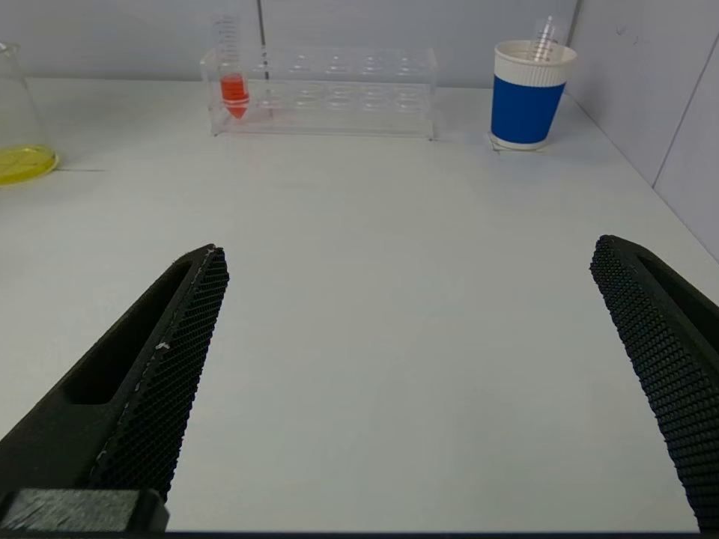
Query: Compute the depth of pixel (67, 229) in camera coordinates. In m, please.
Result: 0.381 meters
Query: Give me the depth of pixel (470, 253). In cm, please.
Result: 35.9 centimeters
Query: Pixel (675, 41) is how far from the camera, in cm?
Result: 40.7 centimeters
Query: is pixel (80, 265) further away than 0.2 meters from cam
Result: yes
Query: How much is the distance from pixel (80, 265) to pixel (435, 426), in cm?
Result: 26.8 centimeters
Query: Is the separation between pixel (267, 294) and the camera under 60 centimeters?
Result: yes
